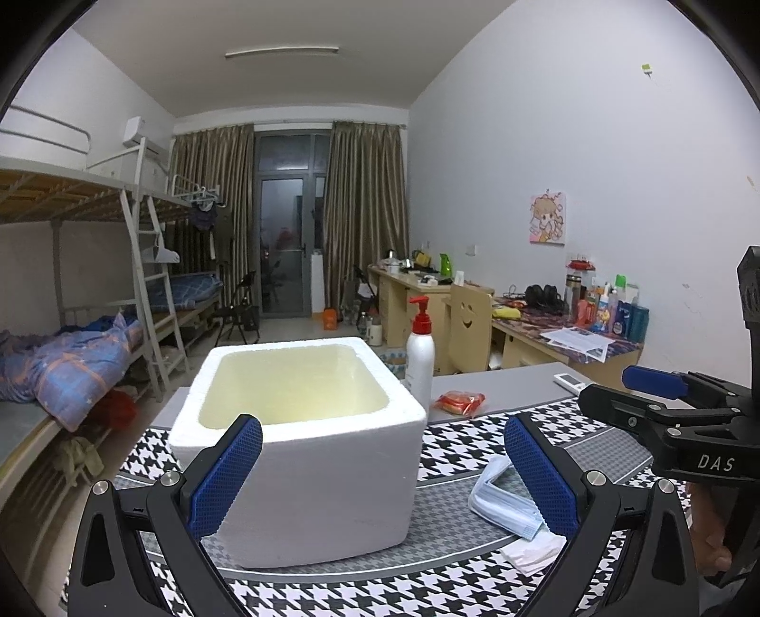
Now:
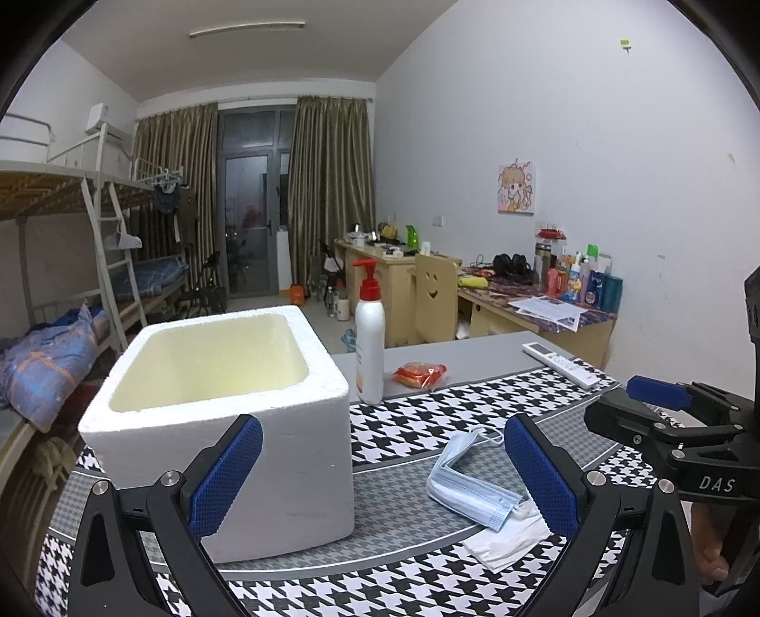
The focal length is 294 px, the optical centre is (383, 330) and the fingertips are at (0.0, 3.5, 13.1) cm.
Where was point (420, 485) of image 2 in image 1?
[463, 501]
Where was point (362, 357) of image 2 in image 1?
[412, 385]
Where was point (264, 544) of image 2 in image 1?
[322, 549]
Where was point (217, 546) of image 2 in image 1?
[280, 551]
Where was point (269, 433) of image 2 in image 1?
[348, 450]
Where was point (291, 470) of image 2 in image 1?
[367, 482]
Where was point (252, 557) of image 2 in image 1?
[310, 562]
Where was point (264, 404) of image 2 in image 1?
[342, 428]
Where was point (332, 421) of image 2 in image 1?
[409, 442]
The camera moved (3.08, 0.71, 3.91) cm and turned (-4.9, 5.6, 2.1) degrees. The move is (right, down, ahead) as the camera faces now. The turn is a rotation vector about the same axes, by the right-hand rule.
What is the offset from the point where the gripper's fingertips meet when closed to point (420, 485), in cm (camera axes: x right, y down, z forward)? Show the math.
Same point in image 1: (463, 501)
Lens distortion: too large to triangulate
Depth by eye ≈ 27.7 cm
Right of the camera ≈ 4.0 cm
Down from the camera ≈ 16.4 cm
Offset = (right, down, depth) - fingertips = (4.0, 16.4, 27.7) - (0.0, 3.5, 13.1) = (4.0, 12.9, 14.6) cm
Would the fingertips close on that exact spot? no
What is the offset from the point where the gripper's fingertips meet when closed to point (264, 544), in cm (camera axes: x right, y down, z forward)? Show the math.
Same point in image 1: (322, 549)
Lens distortion: too large to triangulate
Depth by eye ≈ 17.1 cm
Right of the camera ≈ -9.3 cm
Down from the camera ≈ 16.8 cm
Offset = (right, down, depth) - fingertips = (-9.3, 16.8, 17.1) - (0.0, 3.5, 13.1) = (-9.3, 13.3, 4.0) cm
Would the fingertips close on that exact spot? no
